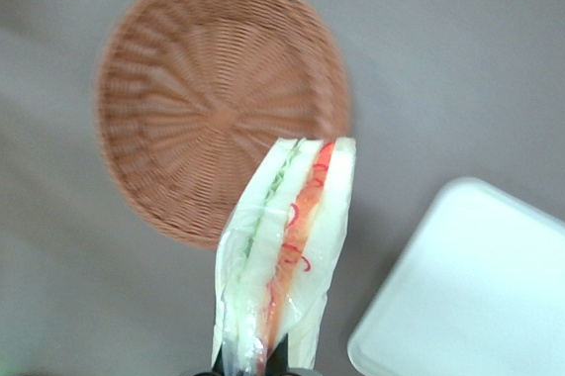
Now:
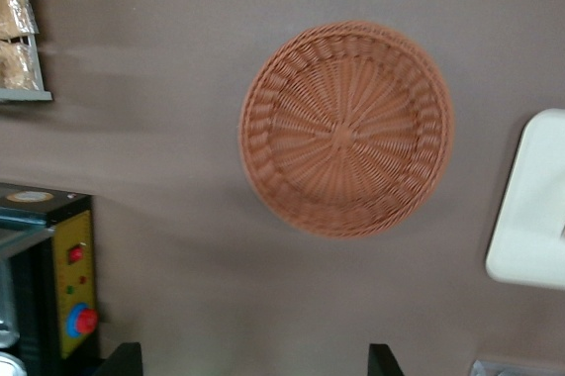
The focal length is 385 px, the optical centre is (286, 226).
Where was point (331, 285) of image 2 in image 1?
[168, 295]
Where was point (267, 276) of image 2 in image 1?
[102, 255]
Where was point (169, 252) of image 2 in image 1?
[8, 184]
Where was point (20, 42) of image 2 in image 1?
out of view
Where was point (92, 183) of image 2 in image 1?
out of view
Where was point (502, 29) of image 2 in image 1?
[452, 58]
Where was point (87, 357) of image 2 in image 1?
out of view
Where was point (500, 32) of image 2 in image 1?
[448, 61]
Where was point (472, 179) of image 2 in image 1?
[363, 233]
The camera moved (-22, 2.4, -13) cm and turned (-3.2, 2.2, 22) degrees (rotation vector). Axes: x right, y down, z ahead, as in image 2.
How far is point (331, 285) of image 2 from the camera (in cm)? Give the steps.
Same point in image 1: (168, 295)
Lens distortion: small
With the camera's turn undone = (168, 295) rotated by (3.2, -2.2, -22) degrees = (184, 316)
Shift in x = 184 - 331 = -147 px
Pixels from centre = 184 - 286 = -102 px
Depth = (focal length · move right - pixels from centre · move ahead) / shift = (385 · (-22) - (-102) · (-13)) / (-147) = (-8470 - 1326) / (-147) = -9796 / (-147) = 66.6 cm
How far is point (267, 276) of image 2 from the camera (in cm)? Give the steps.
Same point in image 1: (102, 255)
Lens distortion: small
With the camera's turn undone = (102, 255) rotated by (3.2, -2.2, -22) degrees = (106, 305)
Shift in x = 106 - 267 = -161 px
Pixels from centre = 106 - 286 = -180 px
Depth = (focal length · move right - pixels from centre · move ahead) / shift = (385 · (-22) - (-180) · (-13)) / (-161) = (-8470 - 2340) / (-161) = -10810 / (-161) = 67.1 cm
